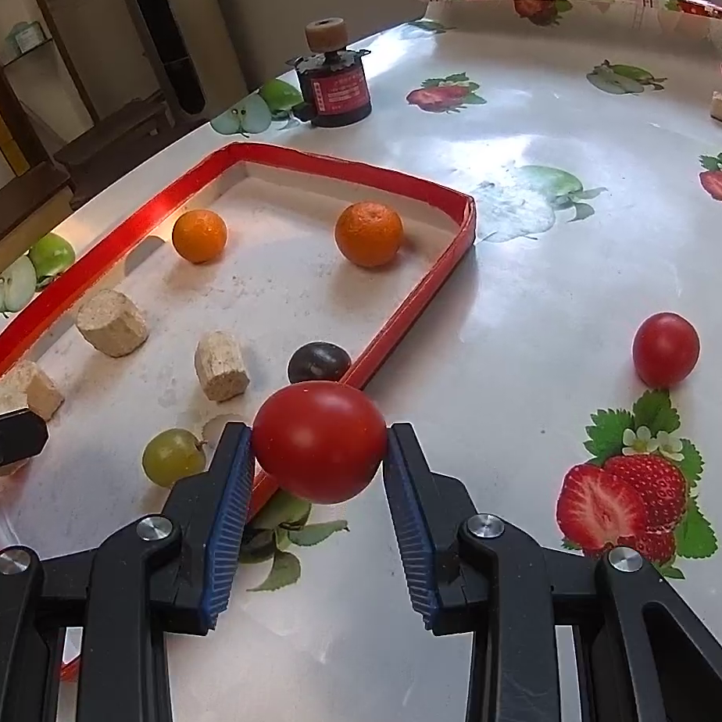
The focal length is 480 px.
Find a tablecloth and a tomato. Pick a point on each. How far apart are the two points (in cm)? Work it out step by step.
Tablecloth: pixel (577, 260), depth ≈ 23.4 cm
Tomato: pixel (320, 441), depth ≈ 10.7 cm
Gap in the image plane ≈ 15.3 cm
Depth gap = 23.4 − 10.7 = 12.7 cm
Distance = √(gap in the image plane² + depth gap²) = √(15.3² + 12.7²) = 19.9 cm
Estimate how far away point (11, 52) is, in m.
1.46
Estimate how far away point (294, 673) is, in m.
0.14
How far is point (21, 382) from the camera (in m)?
0.23
